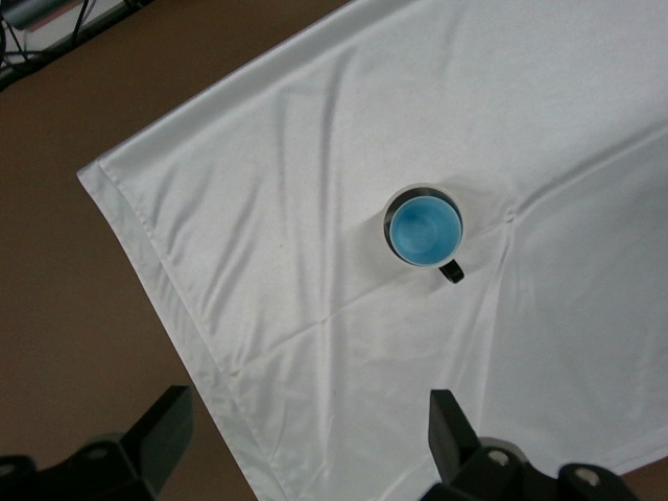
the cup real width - 0.084 m
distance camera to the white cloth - 0.544 m
